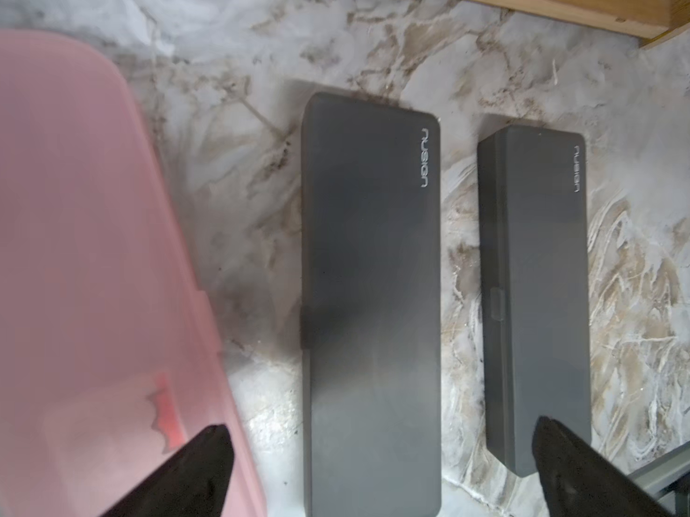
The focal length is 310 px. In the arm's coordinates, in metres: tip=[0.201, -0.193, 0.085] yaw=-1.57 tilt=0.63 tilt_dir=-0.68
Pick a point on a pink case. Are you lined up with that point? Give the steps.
Pink case: at (81, 341)
Going straight down, the gripper lands at: (336, 381)
Error right in the picture ≈ -0.091 m
Error up in the picture ≈ 0.024 m
Picture right, in the arm's axes = (cos(yaw), sin(yaw)) = (cos(-1.57), sin(-1.57)) = (0.001, -1.000)
Picture up, in the arm's axes = (-sin(yaw), cos(yaw)) = (1.000, 0.001)
Move = error right × picture right + error up × picture up = -0.091 × (0.001, -1.000) + 0.024 × (1.000, 0.001) = (0.024, 0.091) m
Goal = tip + move = (0.201, -0.193) + (0.024, 0.091) = (0.225, -0.102) m
Distance to move = √(0.024² + 0.091²) = 0.094 m
Lined up (within 0.02 m)? 0.094 ≥ 0.02, so no
